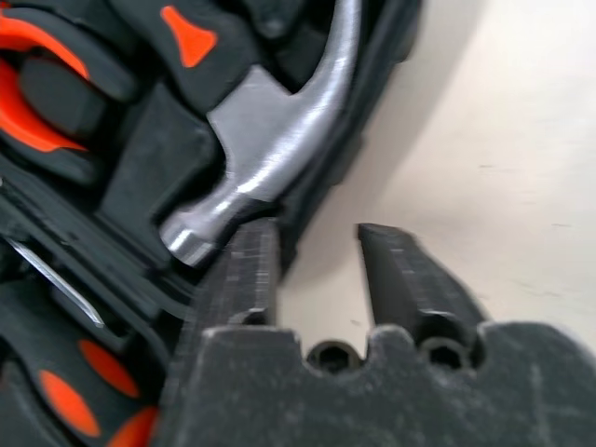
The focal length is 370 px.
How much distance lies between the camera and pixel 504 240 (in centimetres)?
11.8

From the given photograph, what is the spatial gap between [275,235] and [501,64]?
91 mm

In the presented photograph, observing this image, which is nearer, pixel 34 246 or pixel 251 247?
pixel 251 247

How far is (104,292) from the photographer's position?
13.3 centimetres

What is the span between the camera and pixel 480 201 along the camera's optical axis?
0.120m

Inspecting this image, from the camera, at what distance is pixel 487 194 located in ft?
0.391

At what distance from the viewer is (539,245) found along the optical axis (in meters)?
0.115

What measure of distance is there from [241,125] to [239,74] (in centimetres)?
1.9

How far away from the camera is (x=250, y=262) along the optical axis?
78 mm

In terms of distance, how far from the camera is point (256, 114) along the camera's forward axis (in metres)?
0.109

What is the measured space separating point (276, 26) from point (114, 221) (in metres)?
0.088

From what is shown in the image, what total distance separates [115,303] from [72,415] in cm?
4.1

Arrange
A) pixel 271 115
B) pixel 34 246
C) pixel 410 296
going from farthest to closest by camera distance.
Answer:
pixel 34 246 > pixel 271 115 > pixel 410 296

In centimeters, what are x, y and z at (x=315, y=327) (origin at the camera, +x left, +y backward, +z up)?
(-0.7, -13.4, -3.9)

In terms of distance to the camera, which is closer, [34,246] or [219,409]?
[219,409]

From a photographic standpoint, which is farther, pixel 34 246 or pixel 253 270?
pixel 34 246

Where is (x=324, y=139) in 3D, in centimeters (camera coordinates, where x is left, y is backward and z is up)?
(-0.9, -11.2, 2.5)

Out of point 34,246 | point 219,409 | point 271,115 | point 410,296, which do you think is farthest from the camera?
point 34,246

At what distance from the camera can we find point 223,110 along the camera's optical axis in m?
0.114

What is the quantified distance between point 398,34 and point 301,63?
30mm

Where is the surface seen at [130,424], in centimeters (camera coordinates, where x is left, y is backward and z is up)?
(5.8, -12.8, -7.2)

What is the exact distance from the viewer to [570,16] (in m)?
0.112

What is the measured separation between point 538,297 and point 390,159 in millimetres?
64
